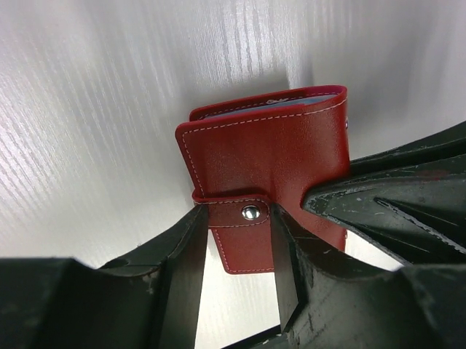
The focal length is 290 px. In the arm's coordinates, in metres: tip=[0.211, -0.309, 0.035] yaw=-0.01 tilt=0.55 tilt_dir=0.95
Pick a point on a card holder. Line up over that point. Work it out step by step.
Card holder: at (255, 152)
Spot straight below the gripper: (238, 211)
Gap right in the picture ≈ 0.008 m
Gap up in the picture ≈ 0.033 m
Picture right, in the arm's axes = (cos(yaw), sin(yaw)) = (cos(-0.01), sin(-0.01)) = (1.000, -0.010)
Picture up, in the arm's axes = (-sin(yaw), cos(yaw)) = (0.010, 1.000)
Move = gap right * picture right + gap up * picture up = 0.008 * (1.000, -0.010) + 0.033 * (0.010, 1.000) = (0.008, 0.033) m
Target = tip + move = (0.211, -0.309) + (0.008, 0.033) = (0.219, -0.276) m
Length of the move = sqrt(0.008^2 + 0.033^2) = 0.034 m
Lined up already (within 0.02 m)? 0.034 >= 0.02, so no
